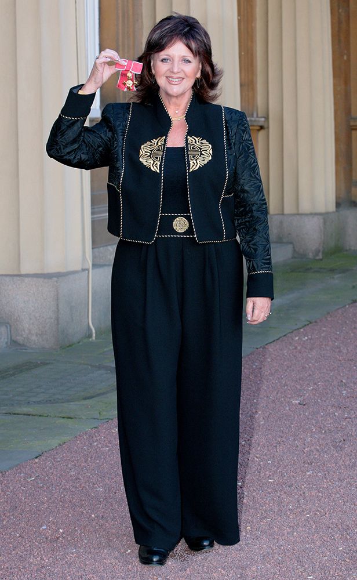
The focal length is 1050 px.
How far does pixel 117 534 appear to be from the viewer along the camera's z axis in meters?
4.05

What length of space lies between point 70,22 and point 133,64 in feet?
14.5

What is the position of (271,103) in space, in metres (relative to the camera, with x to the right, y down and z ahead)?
(1.20, -2.40, 13.48)

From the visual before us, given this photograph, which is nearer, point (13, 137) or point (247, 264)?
point (247, 264)

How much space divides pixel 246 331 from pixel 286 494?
3.98 meters

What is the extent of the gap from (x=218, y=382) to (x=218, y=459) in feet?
0.93

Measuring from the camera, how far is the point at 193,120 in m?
3.71

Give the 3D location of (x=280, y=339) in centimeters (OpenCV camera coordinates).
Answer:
(79, 38, 809)

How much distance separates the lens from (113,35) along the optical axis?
31.5ft

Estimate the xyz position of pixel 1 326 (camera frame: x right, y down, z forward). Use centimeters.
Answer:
(-131, 27, 776)

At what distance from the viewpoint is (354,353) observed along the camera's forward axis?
7637 millimetres

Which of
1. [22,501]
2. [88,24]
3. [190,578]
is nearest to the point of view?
[190,578]

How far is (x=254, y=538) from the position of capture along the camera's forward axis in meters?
3.96

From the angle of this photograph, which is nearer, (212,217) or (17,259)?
(212,217)

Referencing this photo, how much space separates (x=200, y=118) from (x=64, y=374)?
11.6 feet

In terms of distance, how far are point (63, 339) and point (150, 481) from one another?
13.5ft

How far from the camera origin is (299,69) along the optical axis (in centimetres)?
1323

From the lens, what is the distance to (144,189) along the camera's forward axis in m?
3.62

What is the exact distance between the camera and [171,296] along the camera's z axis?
3682mm

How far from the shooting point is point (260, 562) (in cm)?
373

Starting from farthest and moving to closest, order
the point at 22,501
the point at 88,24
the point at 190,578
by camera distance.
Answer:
the point at 88,24, the point at 22,501, the point at 190,578

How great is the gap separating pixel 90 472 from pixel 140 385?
1.19m
